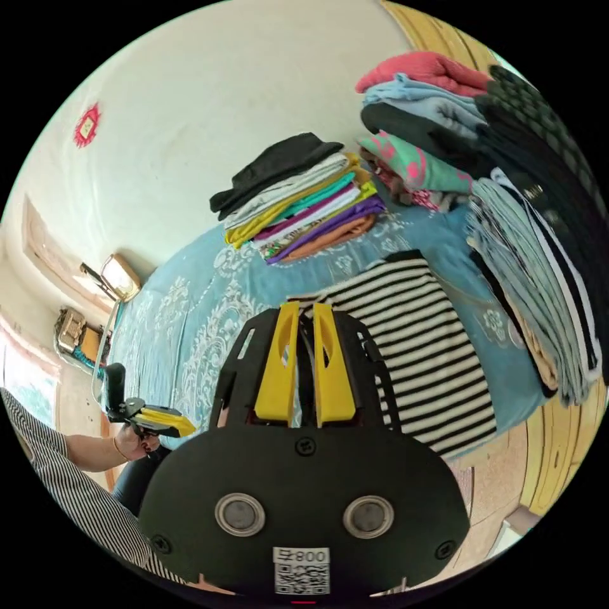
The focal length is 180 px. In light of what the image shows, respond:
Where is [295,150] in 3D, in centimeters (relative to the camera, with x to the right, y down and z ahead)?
(-2.3, -39.9, 34.4)

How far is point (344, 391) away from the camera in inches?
2.63

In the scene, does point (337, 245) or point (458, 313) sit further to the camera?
point (337, 245)

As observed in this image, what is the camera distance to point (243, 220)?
30.5 cm

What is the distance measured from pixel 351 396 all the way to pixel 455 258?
0.350 m

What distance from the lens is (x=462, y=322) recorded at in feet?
0.677

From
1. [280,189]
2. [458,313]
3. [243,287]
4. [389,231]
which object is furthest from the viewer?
[243,287]

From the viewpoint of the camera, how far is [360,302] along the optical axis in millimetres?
275

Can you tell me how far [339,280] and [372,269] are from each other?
75 millimetres

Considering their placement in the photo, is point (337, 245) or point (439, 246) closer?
point (439, 246)

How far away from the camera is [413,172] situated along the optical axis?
235 millimetres

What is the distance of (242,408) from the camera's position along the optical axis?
59 mm

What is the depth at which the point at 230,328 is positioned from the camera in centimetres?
38.5

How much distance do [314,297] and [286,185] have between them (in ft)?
0.665

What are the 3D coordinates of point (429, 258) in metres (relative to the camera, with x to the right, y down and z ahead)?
(0.232, -0.093, 0.277)

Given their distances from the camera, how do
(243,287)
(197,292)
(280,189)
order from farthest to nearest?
(197,292), (243,287), (280,189)

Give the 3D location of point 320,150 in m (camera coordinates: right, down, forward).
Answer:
(0.029, -0.282, 0.242)

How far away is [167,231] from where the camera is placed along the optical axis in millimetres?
721

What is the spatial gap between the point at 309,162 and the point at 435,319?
0.321m

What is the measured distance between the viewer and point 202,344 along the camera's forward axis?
40.0cm

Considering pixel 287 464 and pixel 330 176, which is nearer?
pixel 287 464

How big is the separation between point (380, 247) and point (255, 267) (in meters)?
0.313

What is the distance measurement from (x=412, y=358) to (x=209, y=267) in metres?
0.644
